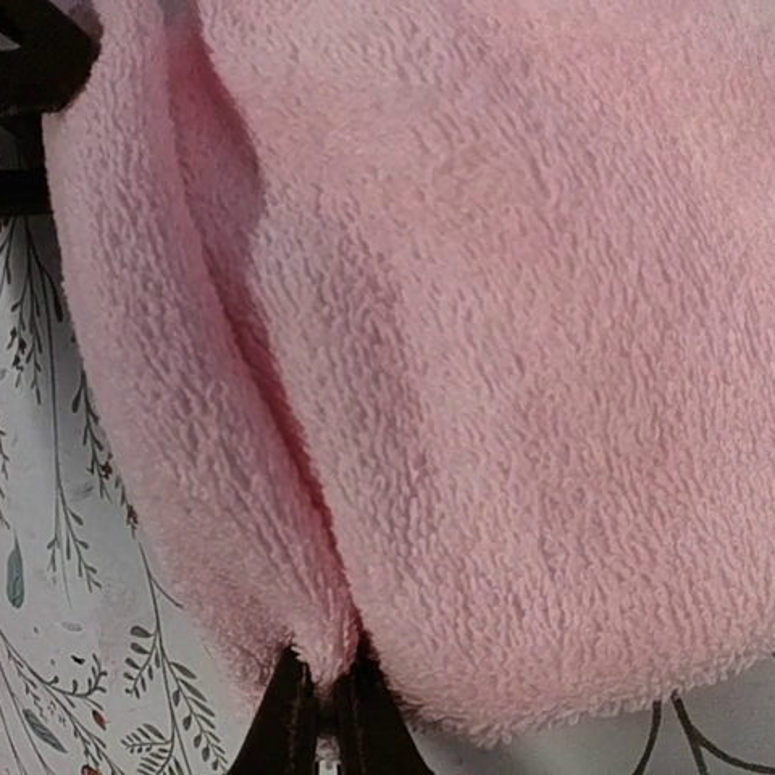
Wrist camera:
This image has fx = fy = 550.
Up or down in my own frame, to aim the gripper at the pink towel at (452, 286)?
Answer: up
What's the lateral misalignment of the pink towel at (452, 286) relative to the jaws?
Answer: 17 mm to the right
